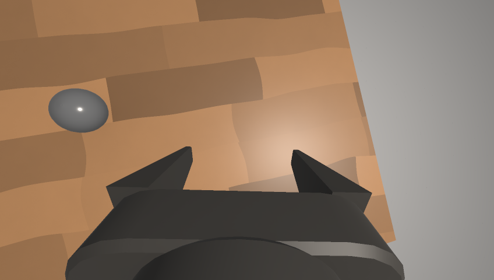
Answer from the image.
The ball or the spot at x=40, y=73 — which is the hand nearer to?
ball
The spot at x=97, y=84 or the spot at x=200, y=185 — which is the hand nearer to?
spot at x=200, y=185
